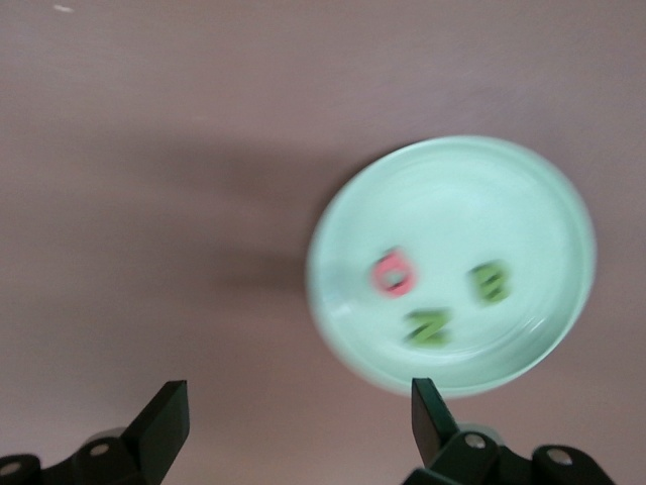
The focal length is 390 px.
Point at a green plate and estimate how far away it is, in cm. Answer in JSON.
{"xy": [551, 211], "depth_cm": 27.8}
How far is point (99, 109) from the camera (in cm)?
29.1
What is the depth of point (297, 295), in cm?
32.1
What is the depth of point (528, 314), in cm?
30.3
